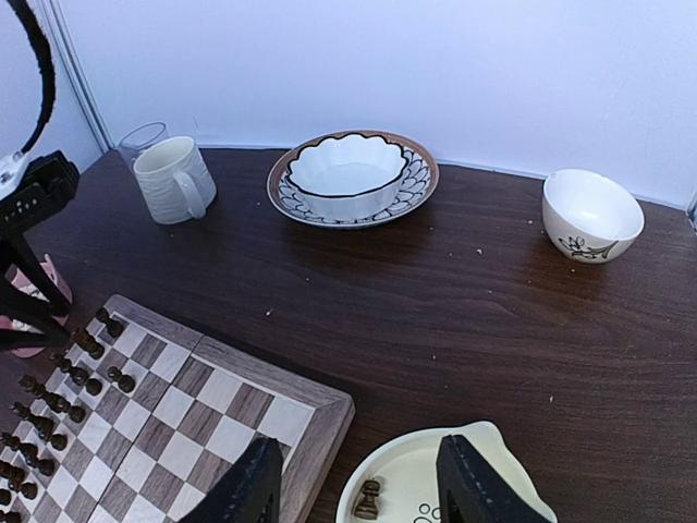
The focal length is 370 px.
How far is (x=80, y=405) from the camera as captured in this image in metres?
0.25

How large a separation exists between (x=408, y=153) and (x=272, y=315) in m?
0.26

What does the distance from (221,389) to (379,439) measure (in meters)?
0.13

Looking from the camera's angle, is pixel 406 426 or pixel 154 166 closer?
pixel 406 426

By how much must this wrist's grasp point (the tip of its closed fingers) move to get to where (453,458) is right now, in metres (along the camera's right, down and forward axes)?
(0.023, -0.005, -0.012)

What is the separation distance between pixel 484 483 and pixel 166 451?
255 mm

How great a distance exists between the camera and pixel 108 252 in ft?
1.43

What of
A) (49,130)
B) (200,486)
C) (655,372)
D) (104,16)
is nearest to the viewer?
(200,486)

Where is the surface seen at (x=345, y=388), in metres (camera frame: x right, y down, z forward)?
(-0.007, 0.105, 0.286)

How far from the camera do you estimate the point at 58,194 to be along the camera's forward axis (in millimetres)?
146

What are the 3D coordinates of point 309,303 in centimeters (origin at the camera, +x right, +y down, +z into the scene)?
(-4.2, 4.3, 35.1)

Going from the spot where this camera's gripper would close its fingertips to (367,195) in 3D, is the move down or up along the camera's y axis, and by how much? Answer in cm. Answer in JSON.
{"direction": "up", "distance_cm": 11.8}

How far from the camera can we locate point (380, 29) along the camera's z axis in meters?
0.42

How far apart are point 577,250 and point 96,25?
0.87 meters

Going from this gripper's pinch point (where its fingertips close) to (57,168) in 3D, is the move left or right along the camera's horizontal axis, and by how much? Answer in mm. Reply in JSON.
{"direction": "left", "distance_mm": 152}

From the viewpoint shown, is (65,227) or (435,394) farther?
(65,227)

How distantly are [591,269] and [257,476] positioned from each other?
393 millimetres

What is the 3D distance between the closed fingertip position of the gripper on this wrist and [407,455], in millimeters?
166

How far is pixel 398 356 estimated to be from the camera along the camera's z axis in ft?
0.99

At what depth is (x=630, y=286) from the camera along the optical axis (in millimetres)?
324

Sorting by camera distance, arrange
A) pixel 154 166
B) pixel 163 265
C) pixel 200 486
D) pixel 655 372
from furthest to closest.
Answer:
1. pixel 154 166
2. pixel 163 265
3. pixel 655 372
4. pixel 200 486

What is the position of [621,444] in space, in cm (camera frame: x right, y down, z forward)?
(21.6, 15.0, 21.8)

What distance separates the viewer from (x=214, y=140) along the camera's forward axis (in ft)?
2.07

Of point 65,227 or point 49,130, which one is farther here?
point 49,130

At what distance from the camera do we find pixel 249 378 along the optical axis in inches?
10.68

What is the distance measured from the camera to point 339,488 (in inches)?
9.04

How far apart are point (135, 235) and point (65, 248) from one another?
14.5cm
